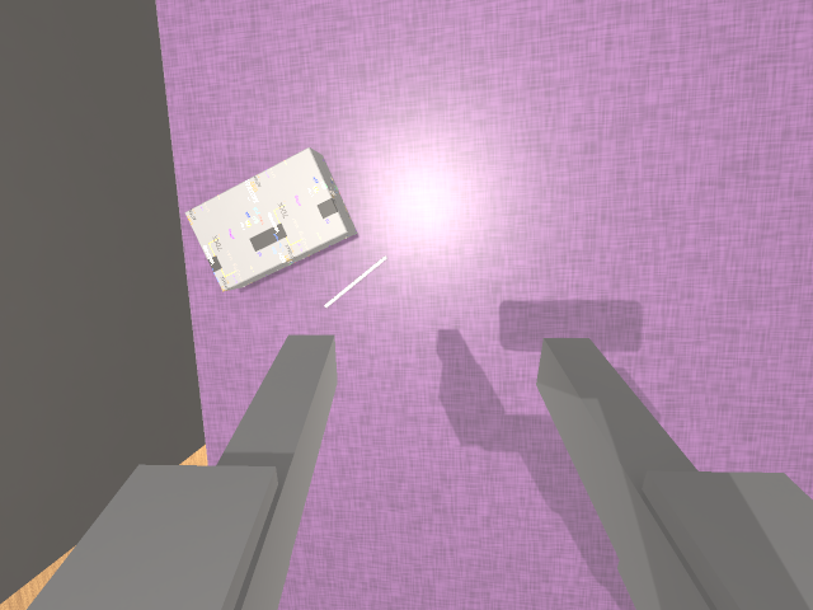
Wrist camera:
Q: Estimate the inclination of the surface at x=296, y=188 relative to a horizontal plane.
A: 0 deg
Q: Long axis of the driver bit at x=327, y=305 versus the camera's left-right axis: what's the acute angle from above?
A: 39 deg
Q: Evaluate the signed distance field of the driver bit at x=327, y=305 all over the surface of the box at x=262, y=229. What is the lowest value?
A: 3.1 cm
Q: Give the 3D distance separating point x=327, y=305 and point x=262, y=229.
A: 8.7 cm
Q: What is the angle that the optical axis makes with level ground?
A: 78 deg
